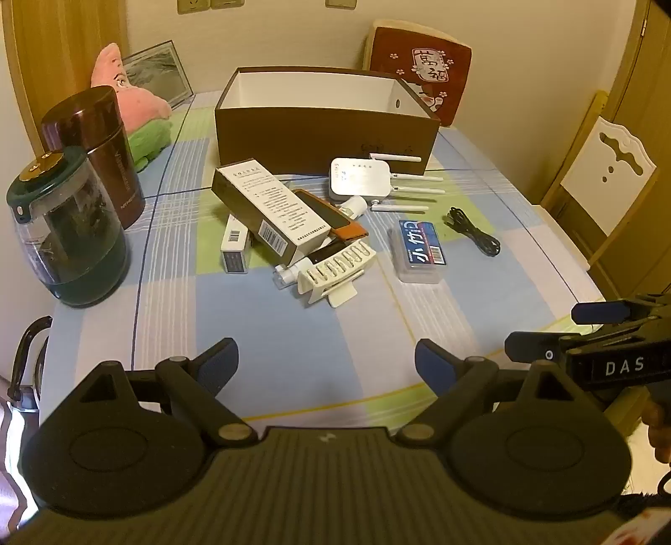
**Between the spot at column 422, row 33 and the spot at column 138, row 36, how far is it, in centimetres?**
Roughly 69.4 cm.

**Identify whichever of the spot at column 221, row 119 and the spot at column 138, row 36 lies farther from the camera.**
The spot at column 138, row 36 is further.

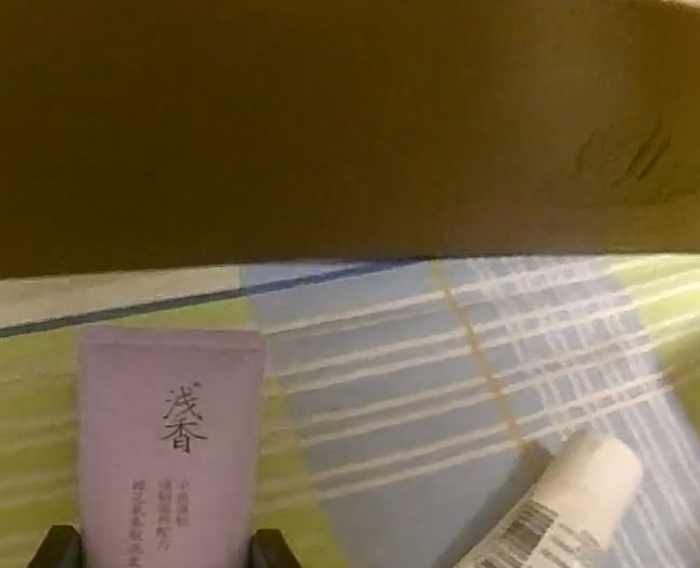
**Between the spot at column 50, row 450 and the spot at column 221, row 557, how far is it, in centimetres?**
Roughly 9.7 cm.

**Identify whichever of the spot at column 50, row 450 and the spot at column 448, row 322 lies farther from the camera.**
The spot at column 448, row 322 is further.

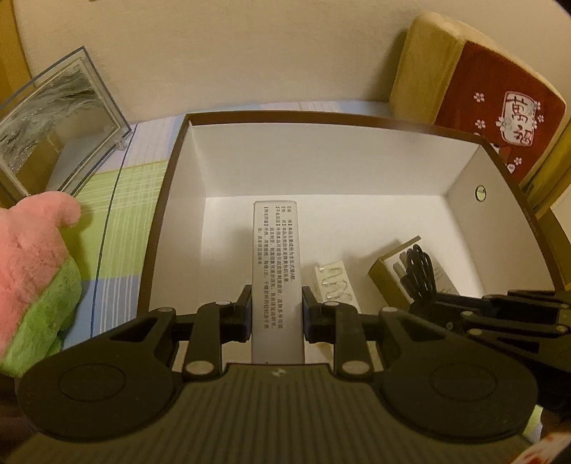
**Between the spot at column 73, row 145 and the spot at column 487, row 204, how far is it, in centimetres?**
Roughly 55.7 cm.

